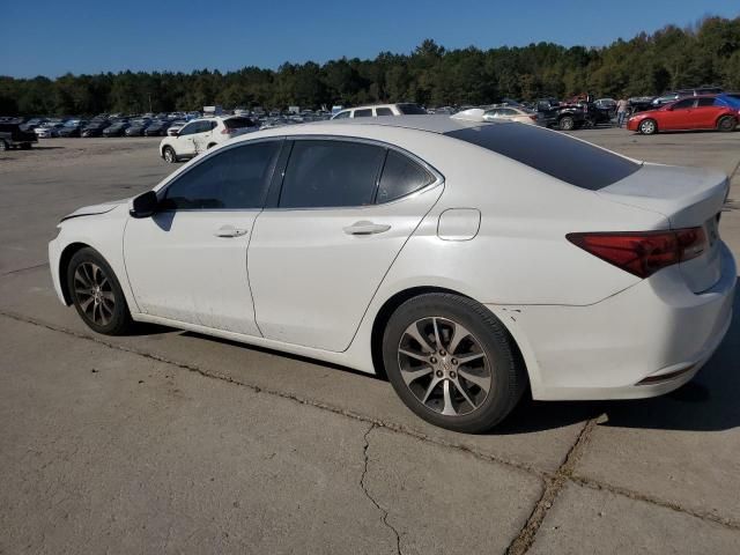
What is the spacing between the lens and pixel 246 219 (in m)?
3.83

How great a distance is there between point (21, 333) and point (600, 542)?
4630 millimetres

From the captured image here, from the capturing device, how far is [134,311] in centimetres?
462

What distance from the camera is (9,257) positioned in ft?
27.1

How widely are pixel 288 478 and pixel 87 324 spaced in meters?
2.82

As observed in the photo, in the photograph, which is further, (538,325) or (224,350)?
(224,350)

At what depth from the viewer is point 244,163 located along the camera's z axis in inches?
158

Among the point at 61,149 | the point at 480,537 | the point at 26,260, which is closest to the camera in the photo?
the point at 480,537

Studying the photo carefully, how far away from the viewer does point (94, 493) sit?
115 inches

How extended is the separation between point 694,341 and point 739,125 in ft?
91.5

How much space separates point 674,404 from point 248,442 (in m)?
2.27

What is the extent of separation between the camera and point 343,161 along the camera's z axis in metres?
3.60

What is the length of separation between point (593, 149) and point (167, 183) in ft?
9.12

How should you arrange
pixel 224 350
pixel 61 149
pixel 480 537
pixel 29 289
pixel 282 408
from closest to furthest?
pixel 480 537 → pixel 282 408 → pixel 224 350 → pixel 29 289 → pixel 61 149

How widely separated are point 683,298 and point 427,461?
1354 millimetres

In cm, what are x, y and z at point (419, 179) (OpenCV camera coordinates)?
(25, -50, 328)

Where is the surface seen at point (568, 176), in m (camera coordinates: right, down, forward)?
(0.97, -0.50, 3.15)

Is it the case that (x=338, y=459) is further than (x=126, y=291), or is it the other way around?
(x=126, y=291)

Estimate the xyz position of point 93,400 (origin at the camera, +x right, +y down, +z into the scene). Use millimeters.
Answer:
(-1665, 740, 3861)

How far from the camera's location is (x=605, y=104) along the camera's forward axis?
51.8 m

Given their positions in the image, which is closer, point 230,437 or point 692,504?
point 692,504

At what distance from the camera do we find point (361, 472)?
2980 mm

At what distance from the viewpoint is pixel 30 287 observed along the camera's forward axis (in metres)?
6.64
